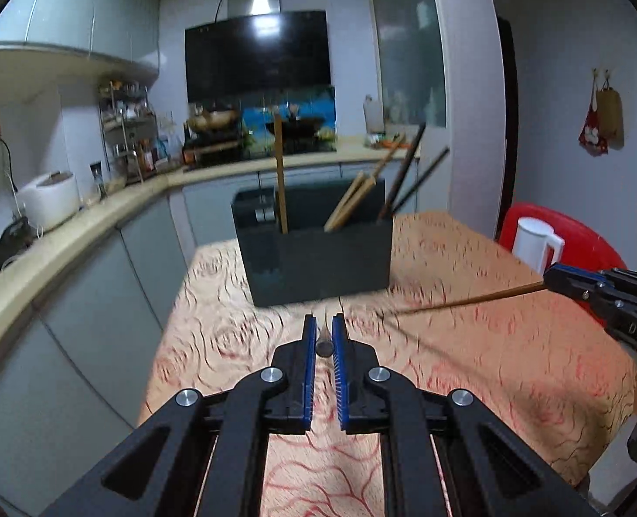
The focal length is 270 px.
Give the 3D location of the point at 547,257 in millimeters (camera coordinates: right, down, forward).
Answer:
(710, -2, 607)

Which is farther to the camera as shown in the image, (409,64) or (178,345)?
(409,64)

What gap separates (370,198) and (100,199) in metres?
1.177

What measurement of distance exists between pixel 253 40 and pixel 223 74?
271 mm

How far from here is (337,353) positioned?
9.4cm

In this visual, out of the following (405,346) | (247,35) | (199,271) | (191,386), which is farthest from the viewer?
(247,35)

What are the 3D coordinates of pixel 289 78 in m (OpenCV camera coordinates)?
(-0.166, -1.030, 1.279)

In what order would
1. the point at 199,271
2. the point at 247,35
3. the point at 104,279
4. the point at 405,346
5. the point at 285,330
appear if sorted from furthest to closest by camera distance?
the point at 247,35 > the point at 104,279 > the point at 199,271 > the point at 285,330 > the point at 405,346

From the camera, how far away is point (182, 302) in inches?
16.16

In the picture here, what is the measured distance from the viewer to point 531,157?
1597mm

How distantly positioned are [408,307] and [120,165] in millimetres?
1461

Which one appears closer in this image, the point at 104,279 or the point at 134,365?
the point at 104,279

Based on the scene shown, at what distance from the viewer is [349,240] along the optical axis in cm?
35.5

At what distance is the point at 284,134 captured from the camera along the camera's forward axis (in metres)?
1.235

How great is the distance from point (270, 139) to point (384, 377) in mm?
1694

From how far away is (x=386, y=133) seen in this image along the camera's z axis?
4.963 ft

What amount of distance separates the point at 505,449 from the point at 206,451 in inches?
3.31

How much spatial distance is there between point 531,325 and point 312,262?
0.335 meters

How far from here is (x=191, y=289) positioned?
0.446 metres

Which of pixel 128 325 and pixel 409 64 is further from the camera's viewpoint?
pixel 409 64

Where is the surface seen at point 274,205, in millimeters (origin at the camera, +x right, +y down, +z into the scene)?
(-53, -63, 314)

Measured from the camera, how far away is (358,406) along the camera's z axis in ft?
0.229

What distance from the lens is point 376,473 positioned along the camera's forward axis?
0.170m
